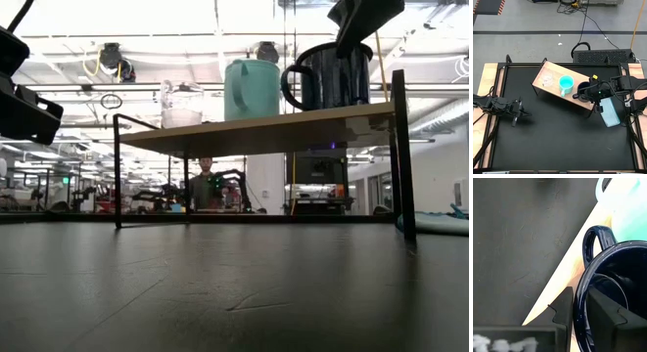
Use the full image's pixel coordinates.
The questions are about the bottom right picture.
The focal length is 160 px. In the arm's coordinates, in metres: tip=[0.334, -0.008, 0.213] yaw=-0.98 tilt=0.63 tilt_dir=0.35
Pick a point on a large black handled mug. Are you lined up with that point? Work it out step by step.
Large black handled mug: pixel (645, 291)
Spot straight below the gripper: (550, 301)
Gap right in the image: about 0.078 m
Gap up in the image: about 0.004 m
Image right, in the arm's axes = (cos(yaw), sin(yaw)) = (cos(-0.98), sin(-0.98)) = (0.557, -0.830)
Image up, in the arm's axes = (-sin(yaw), cos(yaw)) = (0.830, 0.557)
Move = gap right * image right + gap up * image up = 0.078 * (0.557, -0.830) + 0.004 * (0.830, 0.557) = (0.047, -0.063) m
Goal = tip + move = (0.334, -0.008) + (0.047, -0.063) = (0.381, -0.071) m
Length of the move = sqrt(0.047^2 + (-0.063)^2) = 0.079 m
Lined up (within 0.02 m)? 0.079 >= 0.02, so no
